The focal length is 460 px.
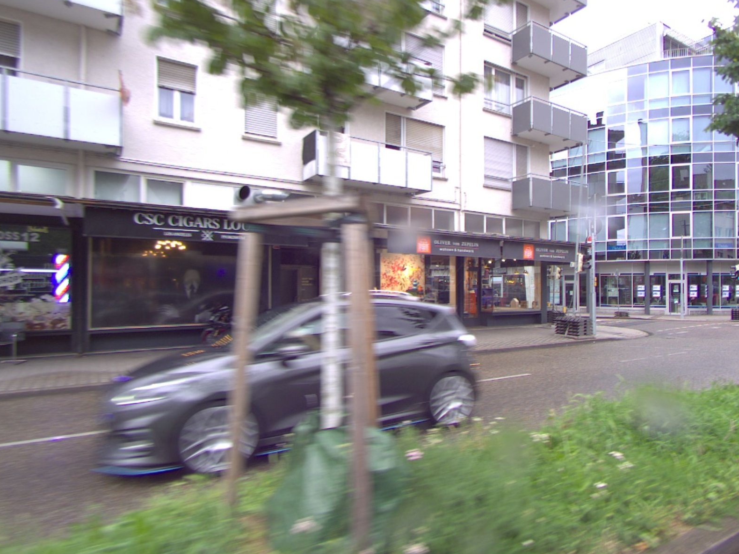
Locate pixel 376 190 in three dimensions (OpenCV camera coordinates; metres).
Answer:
(0.25, -2.71, 15.05)

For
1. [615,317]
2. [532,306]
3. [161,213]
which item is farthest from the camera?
[615,317]

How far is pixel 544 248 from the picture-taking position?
1605 centimetres

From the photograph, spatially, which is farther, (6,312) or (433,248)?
(433,248)

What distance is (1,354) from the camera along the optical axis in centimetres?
1013

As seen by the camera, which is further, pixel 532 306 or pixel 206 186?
pixel 532 306

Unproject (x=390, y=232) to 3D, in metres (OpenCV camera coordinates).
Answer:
(0.58, -1.18, 12.66)

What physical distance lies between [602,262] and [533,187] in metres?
18.5

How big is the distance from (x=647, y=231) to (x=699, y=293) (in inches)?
440

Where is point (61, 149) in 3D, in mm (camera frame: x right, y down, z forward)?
(-6961, -2777, 10669)

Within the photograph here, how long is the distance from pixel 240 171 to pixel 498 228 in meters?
10.1

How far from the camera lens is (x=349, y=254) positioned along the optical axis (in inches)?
80.7

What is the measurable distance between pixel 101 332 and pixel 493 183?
13846 mm

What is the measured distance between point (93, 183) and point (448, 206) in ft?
35.9

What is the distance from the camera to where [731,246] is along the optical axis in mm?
29171

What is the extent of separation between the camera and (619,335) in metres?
15.8

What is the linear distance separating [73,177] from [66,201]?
7.71 ft

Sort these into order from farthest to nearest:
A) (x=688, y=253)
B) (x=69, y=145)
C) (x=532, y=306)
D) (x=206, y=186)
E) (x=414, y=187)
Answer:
(x=688, y=253)
(x=532, y=306)
(x=414, y=187)
(x=206, y=186)
(x=69, y=145)

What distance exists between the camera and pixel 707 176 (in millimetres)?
29243

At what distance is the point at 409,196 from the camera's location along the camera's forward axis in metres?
15.6

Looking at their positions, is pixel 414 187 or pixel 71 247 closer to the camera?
pixel 71 247

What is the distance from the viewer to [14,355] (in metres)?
10.2

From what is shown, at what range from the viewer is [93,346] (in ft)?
36.9
